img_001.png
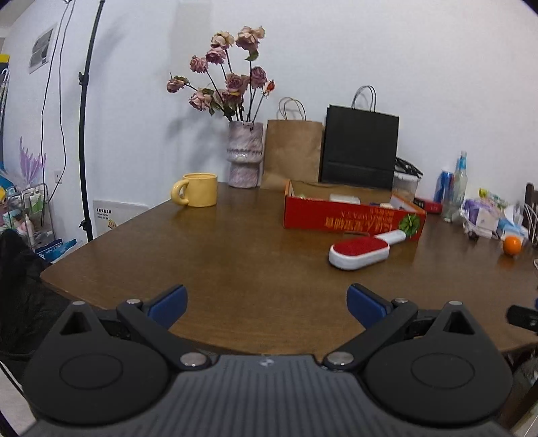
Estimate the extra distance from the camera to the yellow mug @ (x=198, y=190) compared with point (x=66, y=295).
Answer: approximately 37.5 centimetres
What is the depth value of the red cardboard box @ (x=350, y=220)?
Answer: approximately 50.8 centimetres
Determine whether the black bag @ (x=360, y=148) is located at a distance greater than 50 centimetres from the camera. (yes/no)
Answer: yes
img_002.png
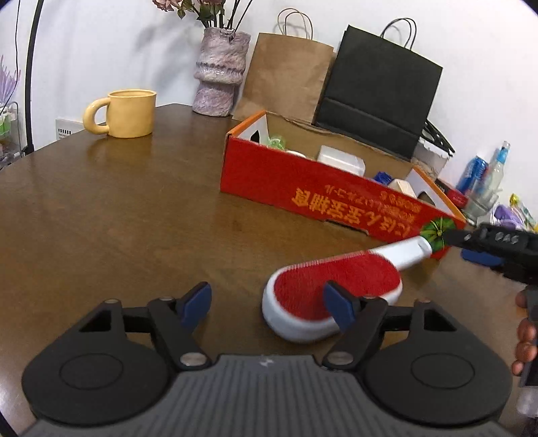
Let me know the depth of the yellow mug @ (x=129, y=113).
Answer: approximately 34.7 centimetres
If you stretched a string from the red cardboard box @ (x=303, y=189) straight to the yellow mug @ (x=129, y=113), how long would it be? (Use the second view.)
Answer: approximately 31.9 centimetres
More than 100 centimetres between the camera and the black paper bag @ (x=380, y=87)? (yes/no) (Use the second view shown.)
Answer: no
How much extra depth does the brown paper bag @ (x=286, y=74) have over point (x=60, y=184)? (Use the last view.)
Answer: approximately 31.8 centimetres
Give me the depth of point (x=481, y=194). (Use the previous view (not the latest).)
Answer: approximately 75.1 centimetres
